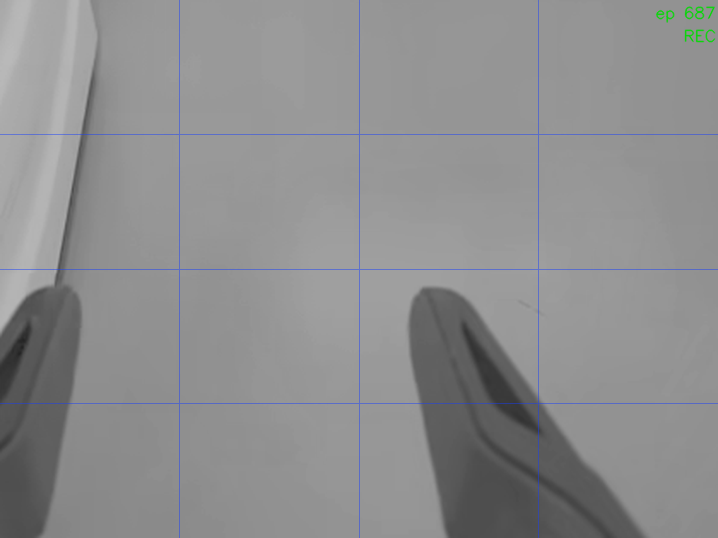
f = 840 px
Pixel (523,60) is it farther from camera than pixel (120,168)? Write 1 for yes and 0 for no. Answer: 1
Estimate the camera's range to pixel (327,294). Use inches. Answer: about 18.9 in
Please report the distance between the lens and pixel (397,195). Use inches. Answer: about 20.9 in
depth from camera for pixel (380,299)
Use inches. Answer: about 18.8 in
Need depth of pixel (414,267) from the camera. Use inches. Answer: about 19.4 in
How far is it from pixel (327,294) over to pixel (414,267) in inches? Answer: about 2.1 in
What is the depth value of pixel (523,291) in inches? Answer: about 19.2 in
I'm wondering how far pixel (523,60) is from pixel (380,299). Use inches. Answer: about 9.9 in
